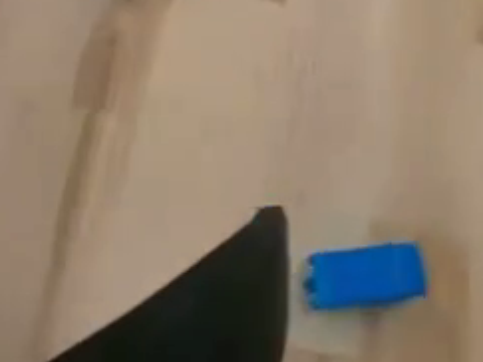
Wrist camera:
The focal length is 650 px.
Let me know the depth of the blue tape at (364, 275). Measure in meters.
0.228
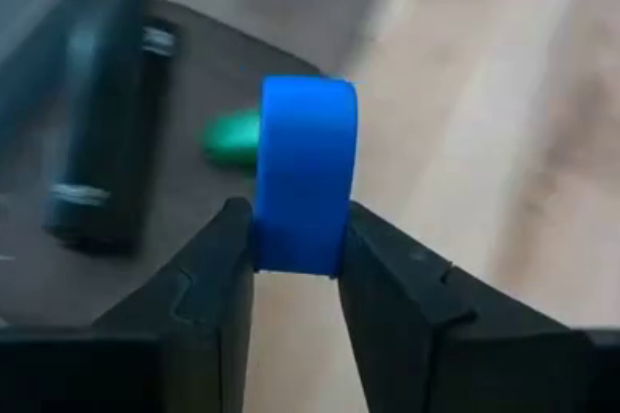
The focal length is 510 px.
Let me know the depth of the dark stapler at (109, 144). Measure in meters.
0.223
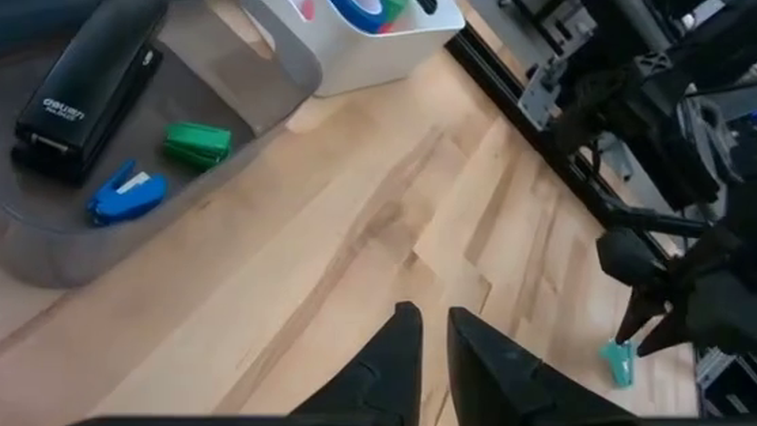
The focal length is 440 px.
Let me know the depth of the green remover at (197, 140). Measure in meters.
0.288
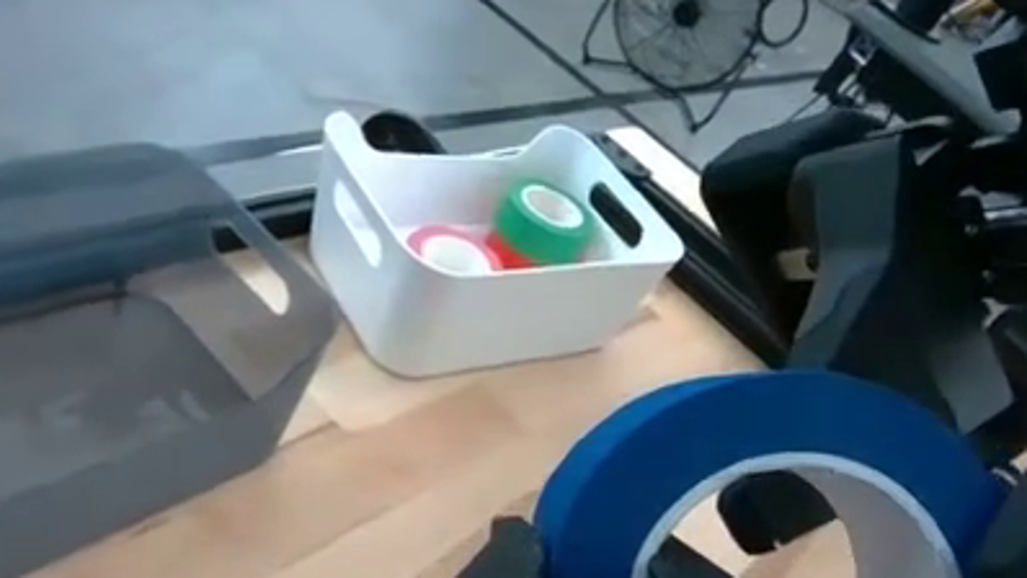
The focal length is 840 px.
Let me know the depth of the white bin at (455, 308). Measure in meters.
0.462
